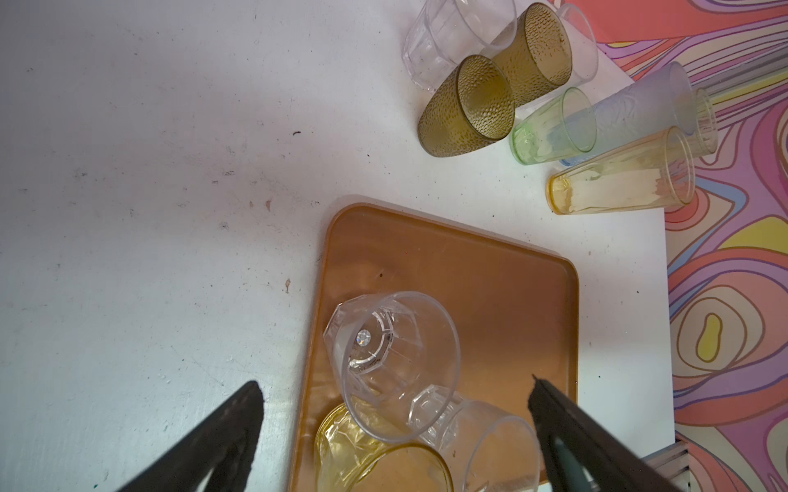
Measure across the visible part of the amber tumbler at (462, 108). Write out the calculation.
Physical span: about 7.1 cm
Edge pixels: (438, 88), (498, 140)
Span in pixels = sqrt((498 - 438)^2 + (140 - 88)^2) = 79 px
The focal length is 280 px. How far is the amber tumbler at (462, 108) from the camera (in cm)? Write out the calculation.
Depth = focal length * physical span / span in pixels = 280 * 7.1 / 79 = 25.2 cm
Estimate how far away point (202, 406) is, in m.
0.195
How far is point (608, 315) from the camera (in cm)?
47.0
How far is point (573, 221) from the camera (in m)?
0.441
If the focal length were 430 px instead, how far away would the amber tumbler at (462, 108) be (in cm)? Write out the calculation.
Depth = focal length * physical span / span in pixels = 430 * 7.1 / 79 = 38.6 cm
